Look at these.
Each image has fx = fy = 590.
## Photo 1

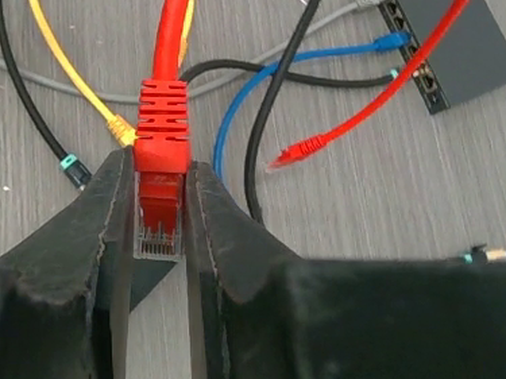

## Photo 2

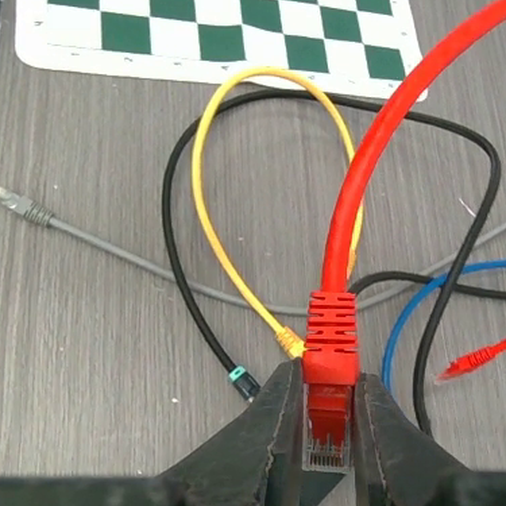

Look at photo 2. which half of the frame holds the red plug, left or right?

right

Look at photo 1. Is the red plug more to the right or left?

left

